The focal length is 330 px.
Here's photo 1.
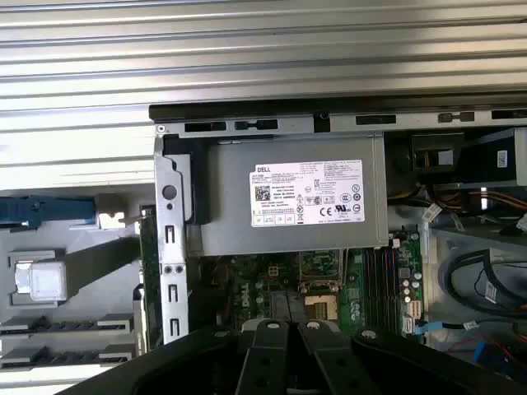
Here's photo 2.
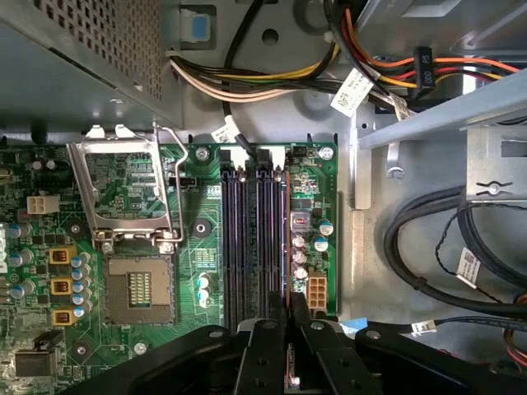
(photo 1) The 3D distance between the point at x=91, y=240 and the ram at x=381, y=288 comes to 33 cm.
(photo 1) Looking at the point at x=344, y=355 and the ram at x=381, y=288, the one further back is the ram at x=381, y=288.
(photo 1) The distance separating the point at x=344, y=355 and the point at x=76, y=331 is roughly 37 cm.
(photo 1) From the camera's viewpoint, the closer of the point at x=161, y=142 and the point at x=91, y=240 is the point at x=161, y=142.
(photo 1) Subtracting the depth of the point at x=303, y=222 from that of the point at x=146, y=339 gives 8 cm.
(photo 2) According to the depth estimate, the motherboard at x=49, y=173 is 19 cm from the camera.
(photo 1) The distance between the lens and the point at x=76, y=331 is 36 cm.
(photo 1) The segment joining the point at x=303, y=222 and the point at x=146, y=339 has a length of 19 cm.
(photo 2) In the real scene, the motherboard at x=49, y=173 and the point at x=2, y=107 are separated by 6 cm, point to point.
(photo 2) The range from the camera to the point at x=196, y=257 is 19 cm.
